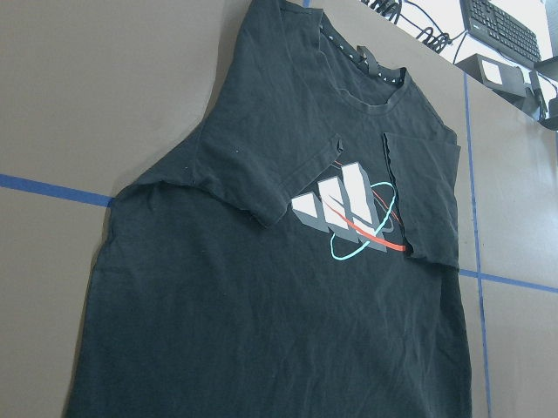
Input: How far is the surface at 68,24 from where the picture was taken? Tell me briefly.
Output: It's roughly 36.7 cm from the lens.
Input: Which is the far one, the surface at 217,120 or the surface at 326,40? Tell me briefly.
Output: The surface at 326,40 is further.
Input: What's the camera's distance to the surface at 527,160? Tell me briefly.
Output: The surface at 527,160 sits about 89.0 cm away.
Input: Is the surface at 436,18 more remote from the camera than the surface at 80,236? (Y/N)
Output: Y
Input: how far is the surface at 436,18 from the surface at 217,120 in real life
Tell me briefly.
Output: About 81.6 cm, straight-line.
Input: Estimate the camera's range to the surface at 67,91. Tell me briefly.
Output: 35.6 cm.
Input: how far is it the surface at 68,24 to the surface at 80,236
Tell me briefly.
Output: Approximately 19.4 cm.
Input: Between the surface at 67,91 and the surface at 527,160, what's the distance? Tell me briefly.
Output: I'd say 90.6 cm.
